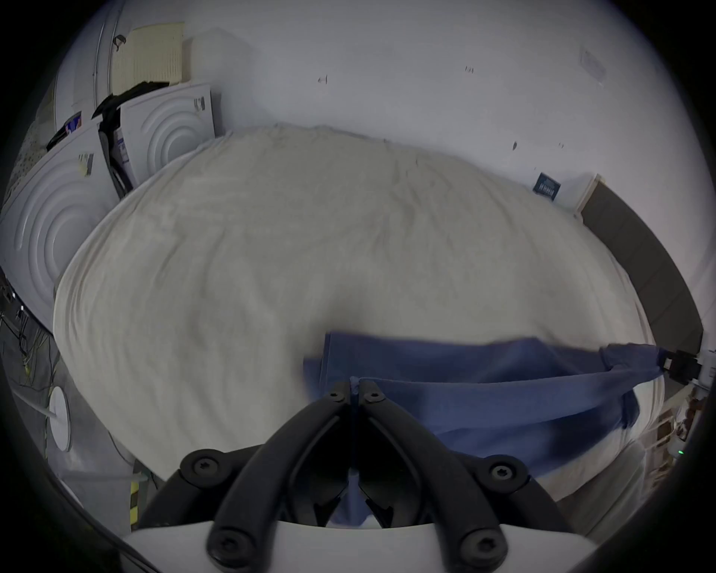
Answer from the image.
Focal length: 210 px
Judging by eye, pixel x=279, y=362 is 18 centimetres from the camera.
Looking at pixel x=382, y=296 and pixel x=271, y=414, what sits nearer the lens is pixel x=271, y=414.
The estimated depth of pixel x=315, y=384 from the camera is 17 centimetres.
Weighing pixel x=520, y=278 against pixel x=241, y=282 for camera distance, the nearer is pixel x=241, y=282.
The picture puts pixel x=425, y=138 at a depth of 82 centimetres.
